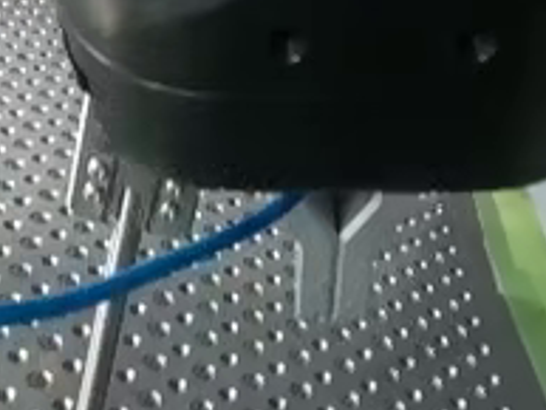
Question: Is point x=335, y=363 at a shallower depth than point x=516, y=227? Yes or no?
Answer: Yes.

Question: Please give distance of point x=335, y=363 from point x=94, y=267.
Answer: About 11.2 cm.

Question: I need to know if point x=32, y=179 is closer than 80 cm to the camera. Yes or no?
Answer: Yes.

Question: I'm wondering how far point x=205, y=264 is from point x=32, y=179.
Answer: About 9.6 cm.

Question: If I'm looking through this camera, how far away is point x=83, y=278?
Answer: About 36.1 cm.

Question: In this photo, does point x=205, y=264 lie less than 20 cm from the point the shot was taken from? Yes or no?
Answer: No.

